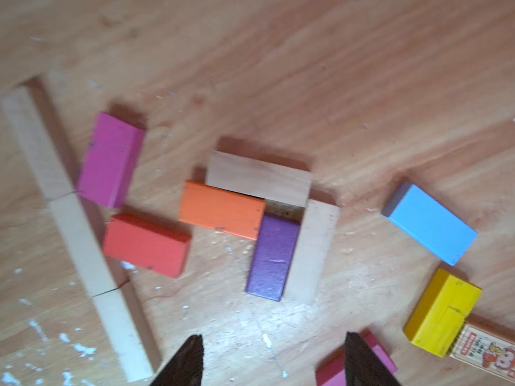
Query: To stack the red block at (139, 243) on top of the light blue block at (412, 210), which way across the picture must the red block at (139, 243) be moved, left or right?
Result: right
Query: For the yellow block at (451, 297) to come early in a sideways sweep across the picture, which side should the sweep start on, right or left?
Result: right
Query: Measuring how far the red block at (139, 243) is from the yellow block at (451, 297), with the tape's end hooked on the yellow block at (451, 297), which way does the tape run across the photo: left or right?
Result: left
Query: To separate the light blue block at (412, 210) from the gripper, is it good advice to move the light blue block at (412, 210) toward the camera image's left?
Result: no
